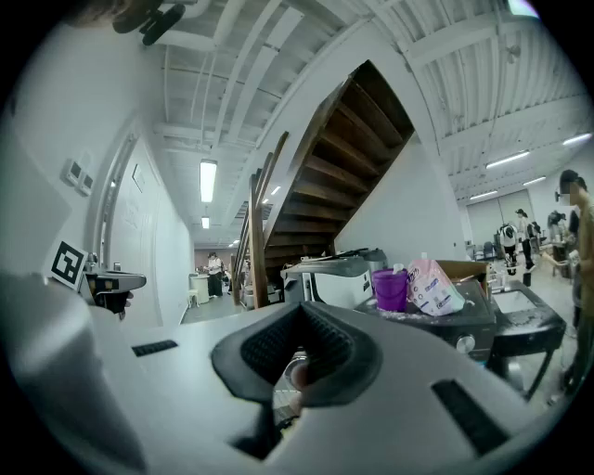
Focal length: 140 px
1. From pixel (382, 218), how far is pixel (335, 180)? (Unit: meters)
about 0.85 m
2. Is pixel (340, 229) more in the foreground than pixel (281, 202)?
no
3. How much distance separates the camera from pixel (382, 218)? (Unit: meters)
about 1.74 m
4. I need to know which is nearer the camera, pixel (248, 113) or pixel (321, 122).
pixel (321, 122)
5. What's the camera's distance to pixel (335, 180)? (Unit: meters)
about 1.49 m
6. If I'm looking through this camera, how far away is pixel (246, 119)? (Unit: meters)
about 1.17 m
